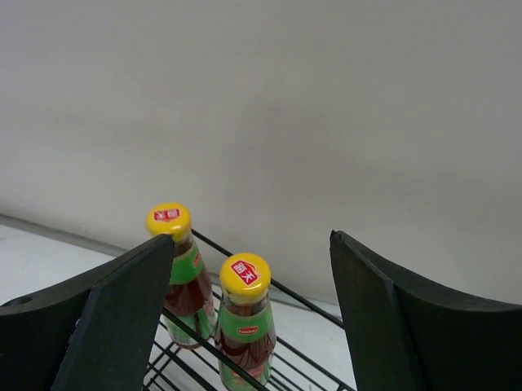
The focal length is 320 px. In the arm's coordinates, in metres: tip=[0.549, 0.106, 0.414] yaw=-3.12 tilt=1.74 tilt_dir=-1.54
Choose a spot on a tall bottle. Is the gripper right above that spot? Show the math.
Tall bottle: pixel (245, 331)
Going straight down, the gripper lands at: (248, 369)
Gap right in the image ≈ -0.003 m
Gap up in the image ≈ 0.009 m
Image right, in the arm's axes = (cos(yaw), sin(yaw)) = (cos(-3.12), sin(-3.12)) = (-1.000, -0.022)
Image up, in the arm's axes = (-sin(yaw), cos(yaw)) = (0.022, -1.000)
Move = gap right × image right + gap up × image up = -0.003 × (-1.000, -0.022) + 0.009 × (0.022, -1.000) = (0.003, -0.009) m
Goal = tip + move = (0.549, 0.106) + (0.003, -0.009) = (0.552, 0.097) m
Distance to move = √(0.003² + (-0.009)²) = 0.009 m
Lined up (within 0.02 m)? 0.009 < 0.02, so yes
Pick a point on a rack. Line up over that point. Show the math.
Rack: pixel (292, 368)
Going straight down, the gripper lands at: (248, 369)
Gap right in the image ≈ 0.062 m
Gap up in the image ≈ 0.093 m
Image right, in the arm's axes = (cos(yaw), sin(yaw)) = (cos(-3.12), sin(-3.12)) = (-1.000, -0.022)
Image up, in the arm's axes = (-sin(yaw), cos(yaw)) = (0.022, -1.000)
Move = gap right × image right + gap up × image up = 0.062 × (-1.000, -0.022) + 0.093 × (0.022, -1.000) = (-0.060, -0.094) m
Goal = tip + move = (0.549, 0.106) + (-0.060, -0.094) = (0.489, 0.012) m
Distance to move = √((-0.060)² + (-0.094)²) = 0.112 m
Lined up before the move (within 0.02 m)? 0.112 ≥ 0.02, so no
